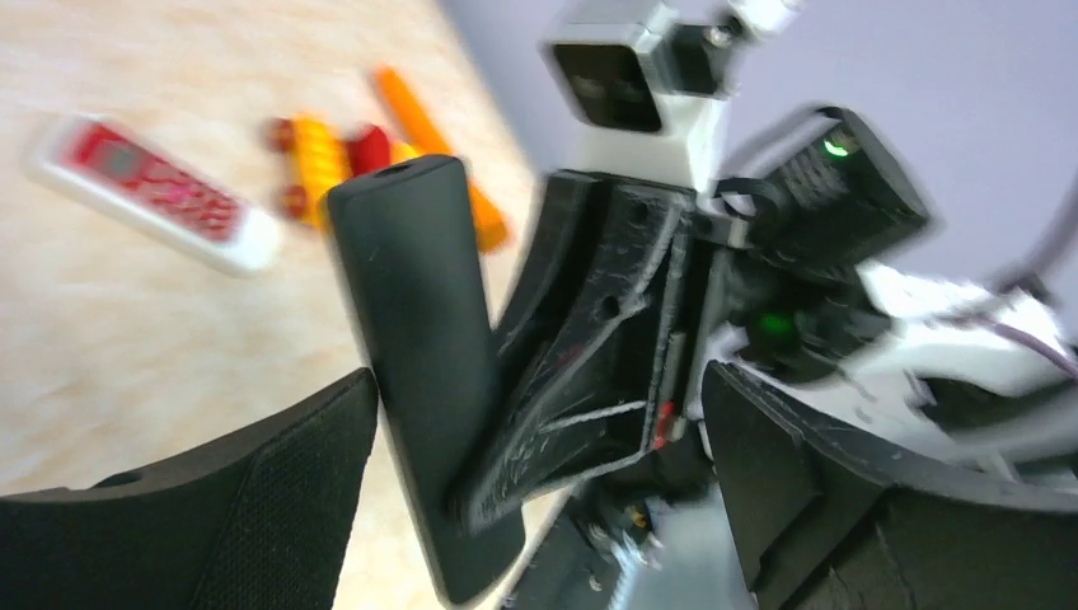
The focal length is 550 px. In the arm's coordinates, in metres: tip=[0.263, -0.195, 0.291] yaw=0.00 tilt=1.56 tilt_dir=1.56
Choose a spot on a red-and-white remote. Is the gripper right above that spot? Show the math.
Red-and-white remote: pixel (92, 159)
Where the gripper would land: (480, 408)
Offset right in the image ≈ -0.132 m
Offset up in the image ≈ 0.193 m
Image right, in the arm's axes = (cos(yaw), sin(yaw)) = (cos(0.00), sin(0.00)) = (1.000, 0.000)
Image up, in the arm's axes = (-sin(yaw), cos(yaw)) = (0.000, 1.000)
Move = offset right × image right + offset up × image up = -0.132 × (1.000, 0.000) + 0.193 × (0.000, 1.000) = (-0.132, 0.193) m
New position = tip + move = (0.263, -0.195) + (-0.132, 0.193) = (0.131, -0.002) m
Length of the move = √((-0.132)² + 0.193²) = 0.234 m
Lined up (within 0.02 m)? 0.234 ≥ 0.02, so no
